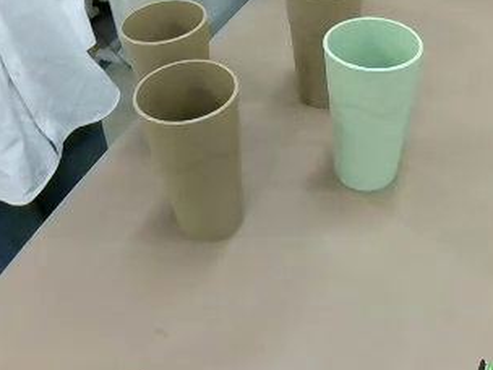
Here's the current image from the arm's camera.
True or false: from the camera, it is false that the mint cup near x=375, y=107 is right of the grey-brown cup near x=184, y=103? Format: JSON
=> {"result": "false"}
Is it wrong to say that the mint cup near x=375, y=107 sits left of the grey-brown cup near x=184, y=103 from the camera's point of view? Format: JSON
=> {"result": "yes"}
